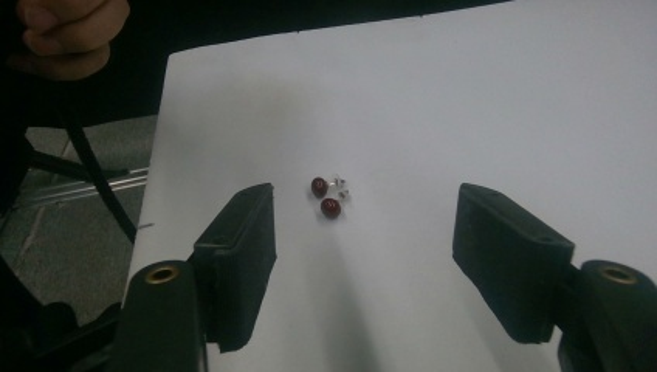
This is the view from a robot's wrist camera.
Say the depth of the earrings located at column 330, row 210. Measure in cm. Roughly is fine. 18 centimetres.
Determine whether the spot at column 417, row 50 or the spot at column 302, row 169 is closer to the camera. The spot at column 302, row 169.
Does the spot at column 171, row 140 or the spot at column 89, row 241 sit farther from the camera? The spot at column 89, row 241.
